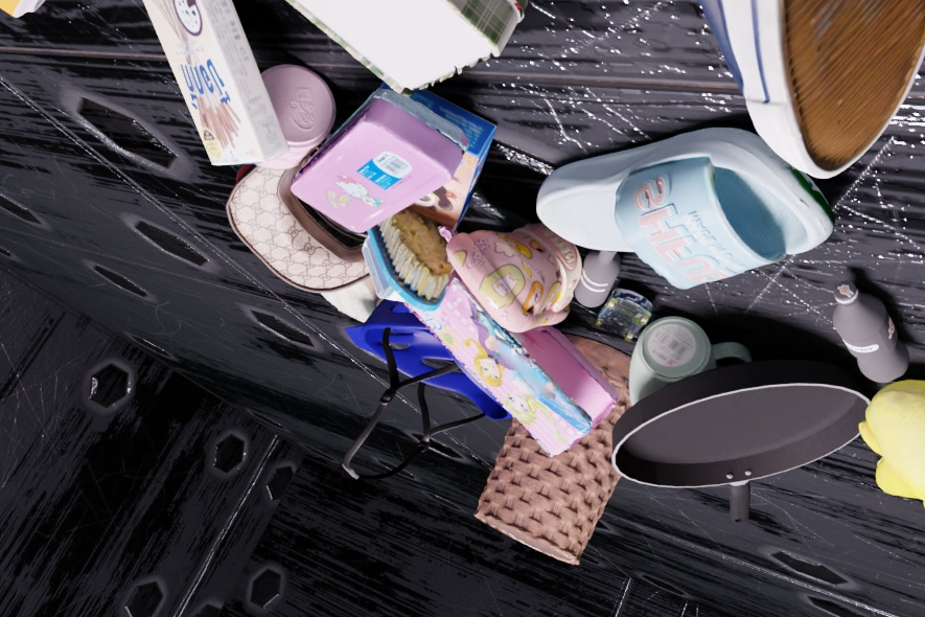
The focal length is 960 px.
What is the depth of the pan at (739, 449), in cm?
89.2
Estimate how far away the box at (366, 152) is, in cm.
71.1
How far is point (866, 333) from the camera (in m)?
0.661
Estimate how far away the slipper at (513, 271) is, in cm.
79.8
